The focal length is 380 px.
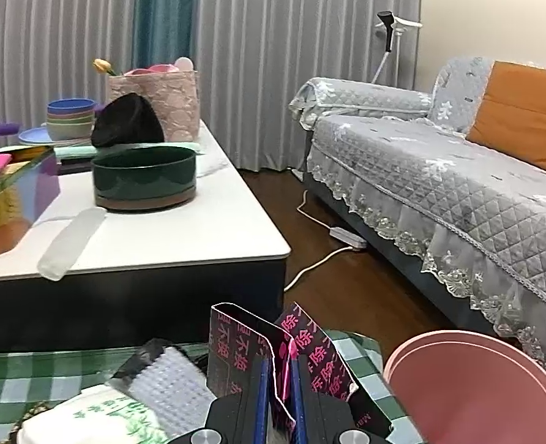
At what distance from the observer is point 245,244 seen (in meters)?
0.377

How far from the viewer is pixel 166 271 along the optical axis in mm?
335

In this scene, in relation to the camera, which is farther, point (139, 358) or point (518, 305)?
point (518, 305)

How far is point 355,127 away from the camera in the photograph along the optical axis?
54.27 inches

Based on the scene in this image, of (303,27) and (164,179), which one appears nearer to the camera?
(164,179)

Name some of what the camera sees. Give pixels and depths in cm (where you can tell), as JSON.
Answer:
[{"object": "floor", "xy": [373, 277], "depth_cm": 116.6}, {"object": "dark packet", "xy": [275, 357]}]

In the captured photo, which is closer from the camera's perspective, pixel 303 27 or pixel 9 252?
pixel 9 252

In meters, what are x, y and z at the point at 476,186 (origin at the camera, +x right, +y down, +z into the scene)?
(0.455, -0.092, 0.761)

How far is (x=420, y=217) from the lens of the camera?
3.153 ft

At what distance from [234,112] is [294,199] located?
2.317 feet

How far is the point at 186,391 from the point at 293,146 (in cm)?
216.7

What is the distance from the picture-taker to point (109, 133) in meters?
0.693

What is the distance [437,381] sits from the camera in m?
0.475

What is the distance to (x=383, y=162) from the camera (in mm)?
1140

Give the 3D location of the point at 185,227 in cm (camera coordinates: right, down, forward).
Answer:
(-9.7, 0.5, 41.0)

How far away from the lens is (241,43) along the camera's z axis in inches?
79.27

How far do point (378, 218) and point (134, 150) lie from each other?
848 mm

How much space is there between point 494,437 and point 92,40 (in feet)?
7.613
